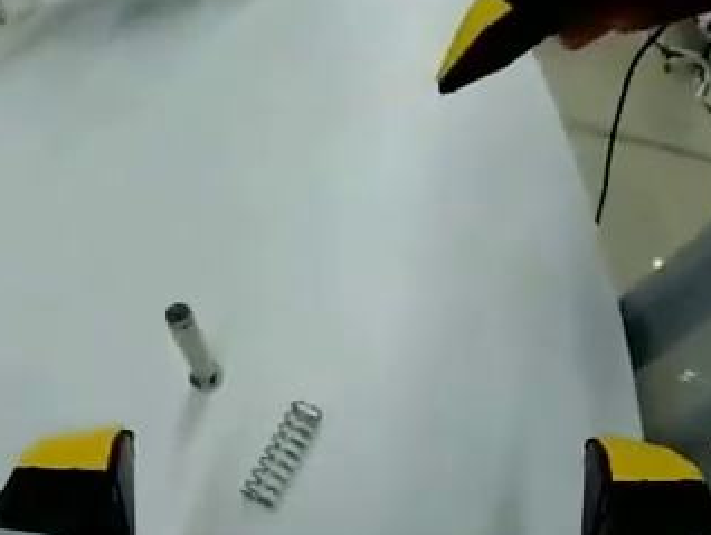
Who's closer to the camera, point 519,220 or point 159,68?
Point 519,220.

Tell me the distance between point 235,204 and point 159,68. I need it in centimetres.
24.5cm.

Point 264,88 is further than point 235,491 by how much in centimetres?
21.6cm.

